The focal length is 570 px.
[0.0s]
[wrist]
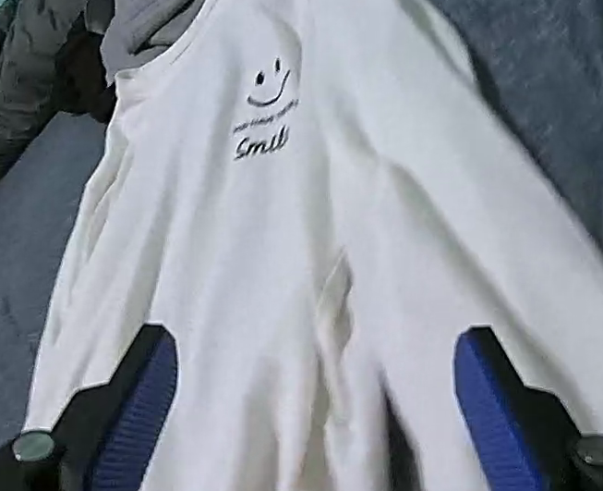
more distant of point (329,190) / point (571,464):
point (329,190)
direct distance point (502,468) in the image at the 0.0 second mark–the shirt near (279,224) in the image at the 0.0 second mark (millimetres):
227
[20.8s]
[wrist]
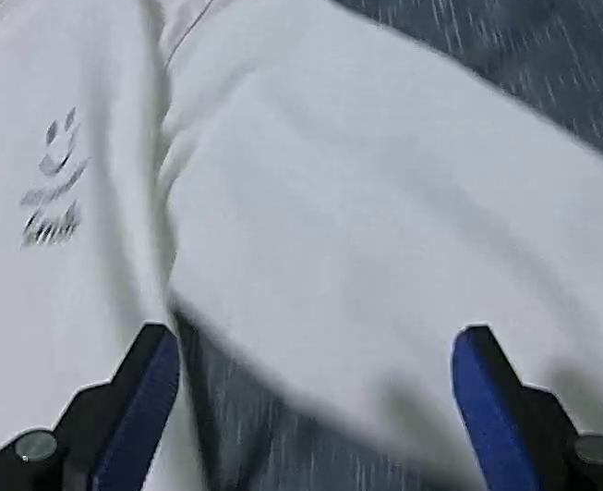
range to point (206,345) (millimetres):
225
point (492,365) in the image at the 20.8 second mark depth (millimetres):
100
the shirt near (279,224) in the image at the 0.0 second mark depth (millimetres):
304
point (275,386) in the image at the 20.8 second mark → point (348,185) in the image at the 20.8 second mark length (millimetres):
86
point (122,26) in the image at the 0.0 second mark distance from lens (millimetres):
574
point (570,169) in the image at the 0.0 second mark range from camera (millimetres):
201
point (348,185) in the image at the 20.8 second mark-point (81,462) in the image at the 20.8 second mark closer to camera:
point (81,462) in the image at the 20.8 second mark
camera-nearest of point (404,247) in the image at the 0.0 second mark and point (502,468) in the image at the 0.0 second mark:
point (502,468) in the image at the 0.0 second mark
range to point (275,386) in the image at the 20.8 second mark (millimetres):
210
